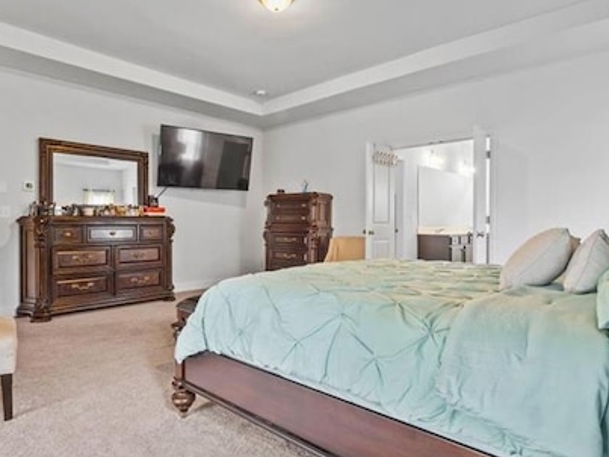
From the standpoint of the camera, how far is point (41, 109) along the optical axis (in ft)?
15.1

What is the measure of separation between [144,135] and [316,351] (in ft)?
15.4

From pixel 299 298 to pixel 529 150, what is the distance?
3.51 metres

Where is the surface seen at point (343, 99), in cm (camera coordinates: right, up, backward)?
(47, 160, -537)

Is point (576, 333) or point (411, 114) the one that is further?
point (411, 114)

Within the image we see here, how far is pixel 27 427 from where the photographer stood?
6.72ft

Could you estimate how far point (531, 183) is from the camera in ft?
14.3

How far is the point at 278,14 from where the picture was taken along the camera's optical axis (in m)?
3.58

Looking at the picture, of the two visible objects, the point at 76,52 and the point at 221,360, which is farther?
the point at 76,52

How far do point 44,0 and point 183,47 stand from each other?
1.26 m

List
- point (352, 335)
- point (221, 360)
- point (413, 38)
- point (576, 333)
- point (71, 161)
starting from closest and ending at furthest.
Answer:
1. point (576, 333)
2. point (352, 335)
3. point (221, 360)
4. point (413, 38)
5. point (71, 161)

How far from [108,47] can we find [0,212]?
203 cm

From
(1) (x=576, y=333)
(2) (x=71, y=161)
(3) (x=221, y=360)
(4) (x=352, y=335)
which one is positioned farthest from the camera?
(2) (x=71, y=161)

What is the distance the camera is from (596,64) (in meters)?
3.97

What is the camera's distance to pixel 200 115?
6091 millimetres

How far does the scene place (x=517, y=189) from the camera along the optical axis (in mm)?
4427

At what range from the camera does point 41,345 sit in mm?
3354

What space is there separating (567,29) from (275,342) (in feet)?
11.5

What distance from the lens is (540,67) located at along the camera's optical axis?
4278 mm

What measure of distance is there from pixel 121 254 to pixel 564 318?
14.8 feet

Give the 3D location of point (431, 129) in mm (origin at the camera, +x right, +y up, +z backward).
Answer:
(1439, 1138, -5033)

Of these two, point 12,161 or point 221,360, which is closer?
point 221,360

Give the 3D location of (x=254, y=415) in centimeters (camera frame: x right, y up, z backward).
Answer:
(-23, -84, -194)
